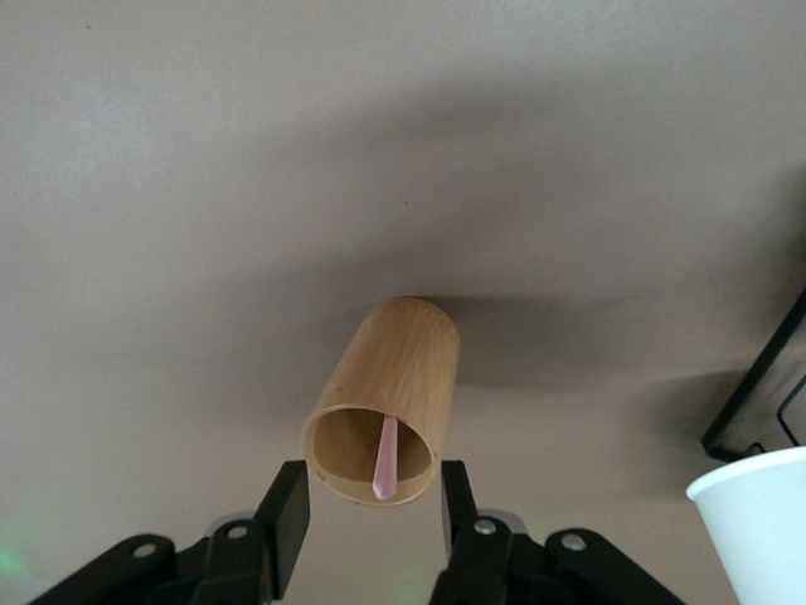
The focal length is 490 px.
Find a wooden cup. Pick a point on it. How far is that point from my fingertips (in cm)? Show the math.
Where the fingertips would meet: at (373, 482), depth ≈ 16.4 cm
Wooden cup: at (396, 371), depth ≈ 29.0 cm
Forward = object depth − fingertip depth = 29.0 − 16.4 = 12.6 cm
Right of the fingertips ≈ 0.5 cm
Down from the fingertips ≈ -2.0 cm
Straight-line distance = √(forward² + right² + down²) = √(12.6² + 0.5² + (-2.0)²) = 12.8 cm
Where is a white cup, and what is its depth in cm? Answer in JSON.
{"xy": [751, 501], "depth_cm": 25.3}
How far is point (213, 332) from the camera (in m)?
0.42
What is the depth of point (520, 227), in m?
0.32
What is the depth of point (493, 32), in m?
0.27
